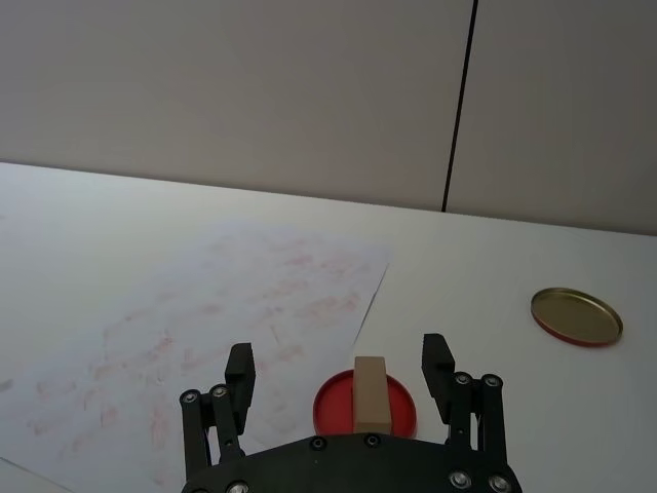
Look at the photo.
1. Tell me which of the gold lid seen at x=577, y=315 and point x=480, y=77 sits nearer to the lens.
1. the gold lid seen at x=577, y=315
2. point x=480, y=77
1.
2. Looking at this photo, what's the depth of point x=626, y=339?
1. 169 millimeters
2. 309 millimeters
2.
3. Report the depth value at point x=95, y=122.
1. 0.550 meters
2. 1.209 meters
1.
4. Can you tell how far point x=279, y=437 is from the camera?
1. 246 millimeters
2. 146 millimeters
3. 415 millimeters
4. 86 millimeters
1.
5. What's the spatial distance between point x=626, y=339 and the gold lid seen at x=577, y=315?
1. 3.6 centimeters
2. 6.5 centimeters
1.
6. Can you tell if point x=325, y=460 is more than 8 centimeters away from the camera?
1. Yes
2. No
1.
